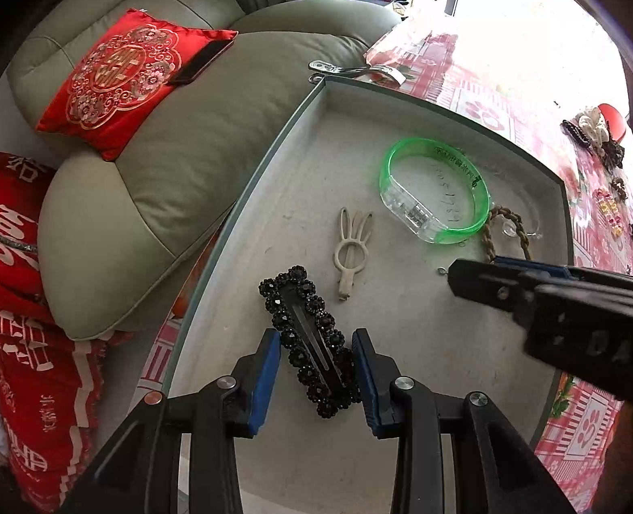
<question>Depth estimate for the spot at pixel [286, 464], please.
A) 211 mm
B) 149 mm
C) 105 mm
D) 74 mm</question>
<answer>C</answer>
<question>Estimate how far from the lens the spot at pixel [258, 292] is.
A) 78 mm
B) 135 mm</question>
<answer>B</answer>
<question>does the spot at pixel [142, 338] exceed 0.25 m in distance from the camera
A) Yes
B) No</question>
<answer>A</answer>
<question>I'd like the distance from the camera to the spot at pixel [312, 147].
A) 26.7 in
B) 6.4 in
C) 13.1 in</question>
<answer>B</answer>
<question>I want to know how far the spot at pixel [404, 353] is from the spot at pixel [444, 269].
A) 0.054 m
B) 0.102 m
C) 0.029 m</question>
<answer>A</answer>
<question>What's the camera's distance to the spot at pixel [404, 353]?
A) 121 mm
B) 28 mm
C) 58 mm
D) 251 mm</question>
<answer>A</answer>
